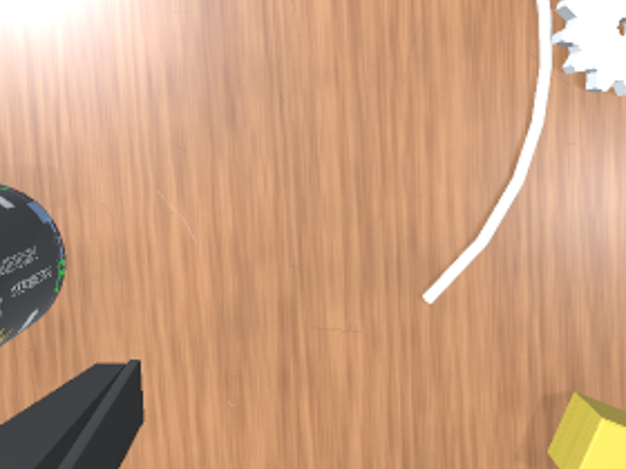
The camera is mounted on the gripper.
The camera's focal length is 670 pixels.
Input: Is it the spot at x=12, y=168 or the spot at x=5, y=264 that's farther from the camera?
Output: spot at x=12, y=168
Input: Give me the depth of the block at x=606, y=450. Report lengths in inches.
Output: 11
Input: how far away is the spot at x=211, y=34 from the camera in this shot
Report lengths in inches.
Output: 11
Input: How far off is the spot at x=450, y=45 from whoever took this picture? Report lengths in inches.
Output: 11
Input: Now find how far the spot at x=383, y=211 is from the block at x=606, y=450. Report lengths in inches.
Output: 5
